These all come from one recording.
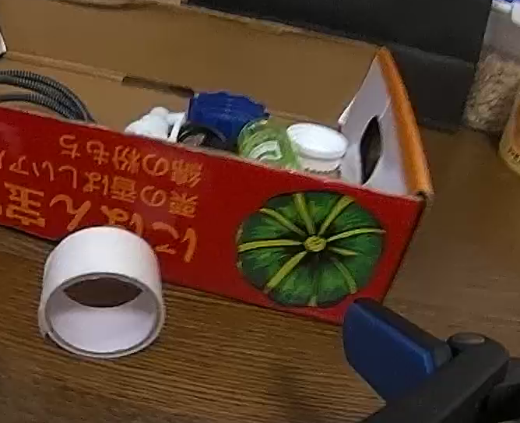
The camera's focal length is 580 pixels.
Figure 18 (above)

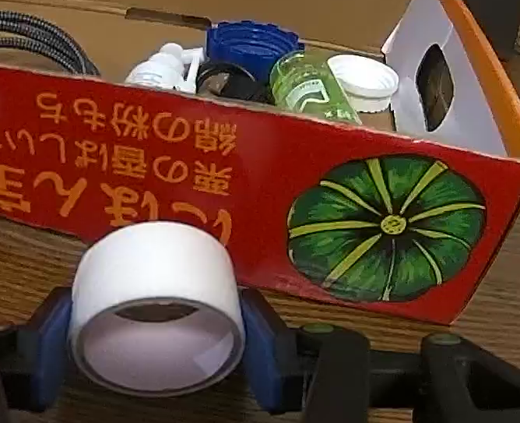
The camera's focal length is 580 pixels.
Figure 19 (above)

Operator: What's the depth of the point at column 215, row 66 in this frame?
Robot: 28.1 cm
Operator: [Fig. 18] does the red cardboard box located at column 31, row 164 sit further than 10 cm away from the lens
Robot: Yes
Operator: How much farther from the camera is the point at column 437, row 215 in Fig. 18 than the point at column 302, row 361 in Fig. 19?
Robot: 25.8 cm
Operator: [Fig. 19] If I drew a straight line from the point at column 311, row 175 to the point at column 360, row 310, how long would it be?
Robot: 5.9 cm
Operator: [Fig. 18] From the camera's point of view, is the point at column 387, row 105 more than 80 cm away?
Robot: No
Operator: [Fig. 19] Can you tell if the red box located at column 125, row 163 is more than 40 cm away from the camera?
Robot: No
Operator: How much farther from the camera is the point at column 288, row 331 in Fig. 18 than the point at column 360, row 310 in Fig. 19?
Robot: 4.9 cm
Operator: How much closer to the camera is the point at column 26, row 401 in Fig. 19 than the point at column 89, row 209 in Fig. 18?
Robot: 14.5 cm
